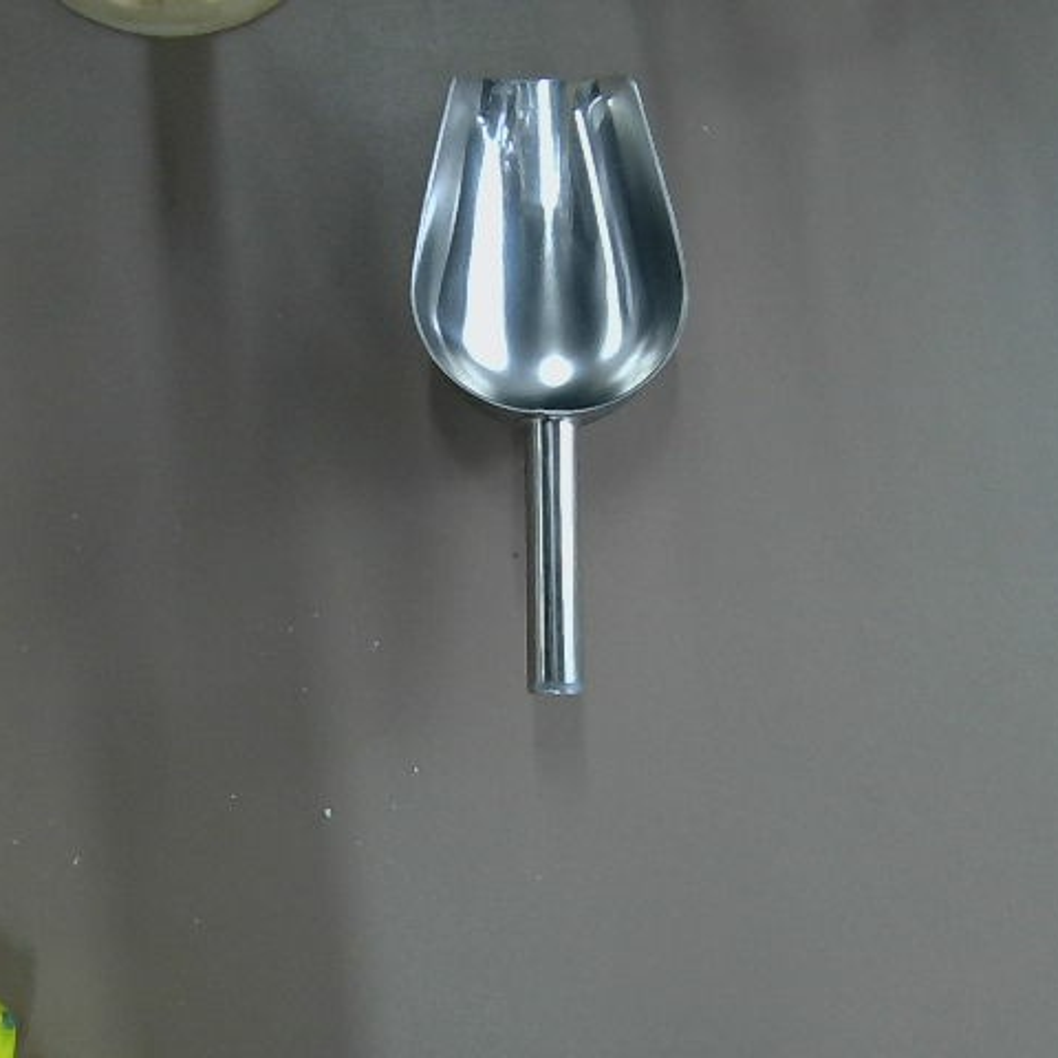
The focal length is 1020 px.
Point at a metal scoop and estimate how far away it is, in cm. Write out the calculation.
Location: (552, 267)
Endpoints: (548, 80), (548, 693)
Size in the image = 693 - 80 = 613 px
Physical size: about 22.9 cm
Distance from the camera = focal length * physical size / size in the image = 1020 * 22.9 / 613 = 38.1 cm
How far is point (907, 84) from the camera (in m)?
0.399
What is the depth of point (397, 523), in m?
0.392
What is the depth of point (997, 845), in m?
0.383
